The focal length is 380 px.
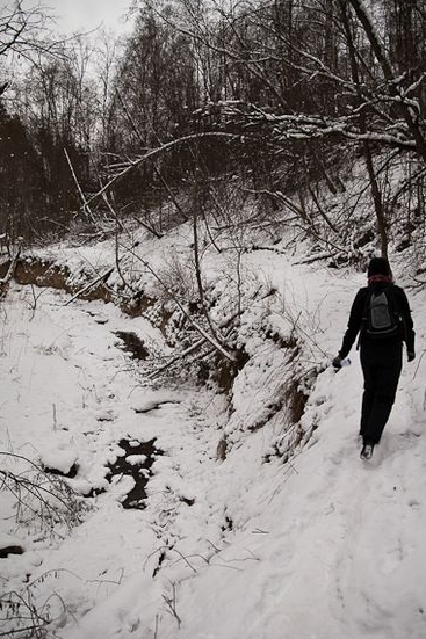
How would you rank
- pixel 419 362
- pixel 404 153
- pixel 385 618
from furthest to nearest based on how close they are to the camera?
1. pixel 404 153
2. pixel 419 362
3. pixel 385 618

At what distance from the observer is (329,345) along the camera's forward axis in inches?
244

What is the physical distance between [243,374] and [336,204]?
607cm

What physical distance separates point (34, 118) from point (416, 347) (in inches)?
951

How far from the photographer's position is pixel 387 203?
18.8 feet

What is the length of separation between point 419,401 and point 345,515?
4.56 feet

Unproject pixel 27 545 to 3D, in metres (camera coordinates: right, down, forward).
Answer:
(-2.34, 2.86, 4.84)

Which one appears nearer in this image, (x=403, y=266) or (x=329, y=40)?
(x=329, y=40)

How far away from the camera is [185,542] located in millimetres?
4681

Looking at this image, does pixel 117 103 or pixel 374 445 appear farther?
pixel 117 103

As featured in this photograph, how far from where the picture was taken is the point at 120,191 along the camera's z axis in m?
19.9

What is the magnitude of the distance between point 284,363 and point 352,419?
248cm

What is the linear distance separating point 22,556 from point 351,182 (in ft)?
42.6

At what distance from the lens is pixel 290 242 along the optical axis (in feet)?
40.6

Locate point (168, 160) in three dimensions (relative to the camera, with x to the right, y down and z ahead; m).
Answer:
(-1.68, -6.13, 15.26)

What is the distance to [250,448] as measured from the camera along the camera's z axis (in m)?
5.88

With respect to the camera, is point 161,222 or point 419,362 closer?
point 419,362

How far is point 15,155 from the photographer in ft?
23.7

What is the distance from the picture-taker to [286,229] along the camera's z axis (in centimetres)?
1335

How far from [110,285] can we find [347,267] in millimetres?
9413

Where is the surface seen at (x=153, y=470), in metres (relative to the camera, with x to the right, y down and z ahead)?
(-0.98, 2.53, 6.37)

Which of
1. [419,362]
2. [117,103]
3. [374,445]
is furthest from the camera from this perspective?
[117,103]

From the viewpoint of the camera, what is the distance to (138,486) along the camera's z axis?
19.7 feet
